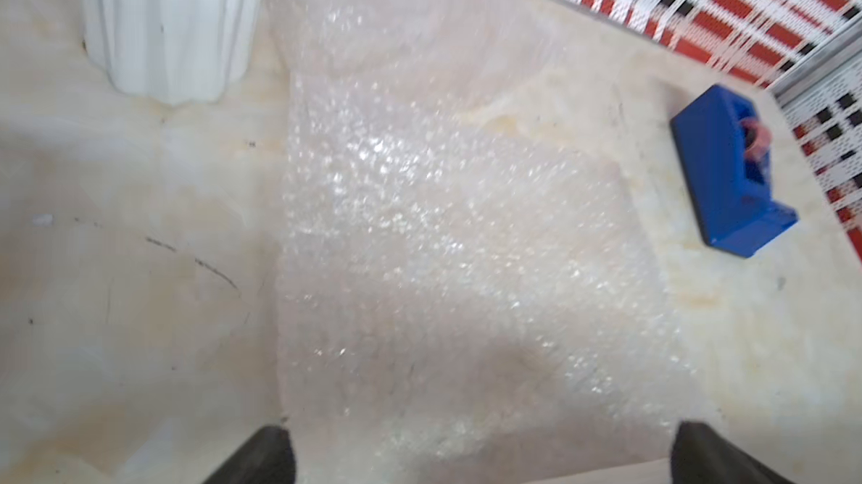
Input: From the wrist camera view, how far is the bubble wrap sheet near (481, 346) from the fingertips? Answer in inches. Digits only.
Output: 8.1
Input: does the gripper need to shift left to line up with the blue dispenser near (742, 217)
Output: no
Input: how far ahead along the gripper direction is the blue dispenser near (742, 217)
Answer in inches. Digits only.
Output: 12.4
